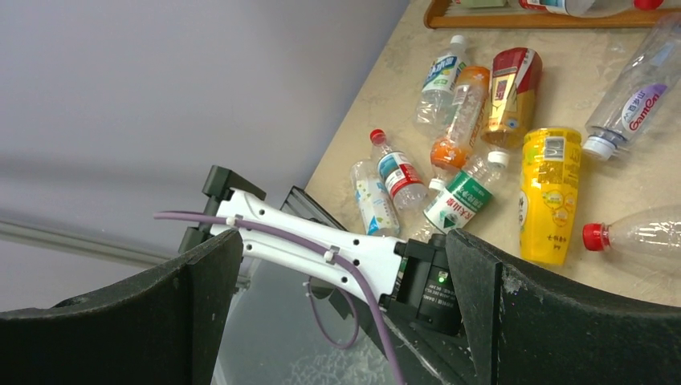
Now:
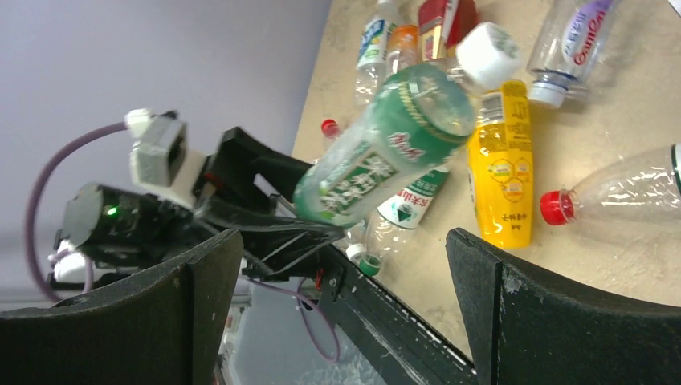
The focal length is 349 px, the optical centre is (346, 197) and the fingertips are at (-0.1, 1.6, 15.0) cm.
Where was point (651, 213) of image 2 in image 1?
[670, 253]
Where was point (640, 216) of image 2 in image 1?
[661, 253]
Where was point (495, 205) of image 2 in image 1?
[543, 226]
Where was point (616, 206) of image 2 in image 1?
[643, 243]
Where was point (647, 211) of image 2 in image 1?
[668, 250]
